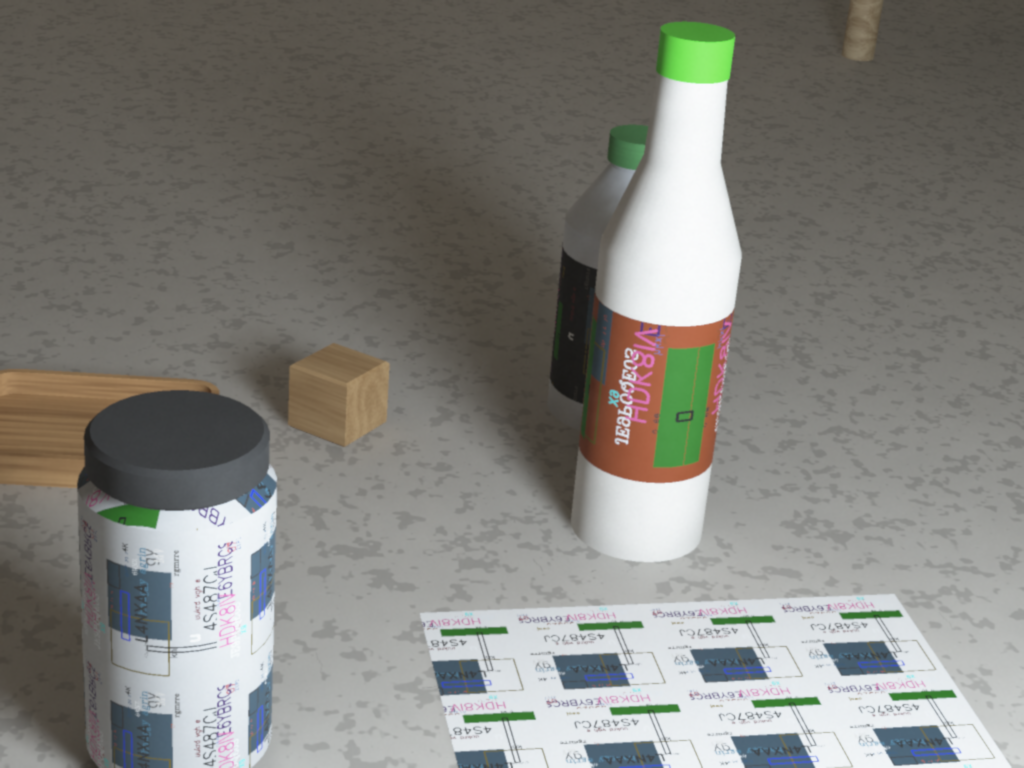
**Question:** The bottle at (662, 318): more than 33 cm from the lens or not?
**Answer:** Yes.

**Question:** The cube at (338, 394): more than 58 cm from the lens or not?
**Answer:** Yes.

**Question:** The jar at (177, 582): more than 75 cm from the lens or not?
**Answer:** No.

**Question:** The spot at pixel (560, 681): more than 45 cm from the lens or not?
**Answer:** Yes.

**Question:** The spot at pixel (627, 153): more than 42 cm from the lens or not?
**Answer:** Yes.

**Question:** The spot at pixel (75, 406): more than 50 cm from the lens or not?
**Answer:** Yes.

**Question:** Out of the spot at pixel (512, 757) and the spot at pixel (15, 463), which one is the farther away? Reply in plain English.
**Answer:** That would be the spot at pixel (15, 463).

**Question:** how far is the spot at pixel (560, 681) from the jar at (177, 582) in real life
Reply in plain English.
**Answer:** approx 18.6 cm

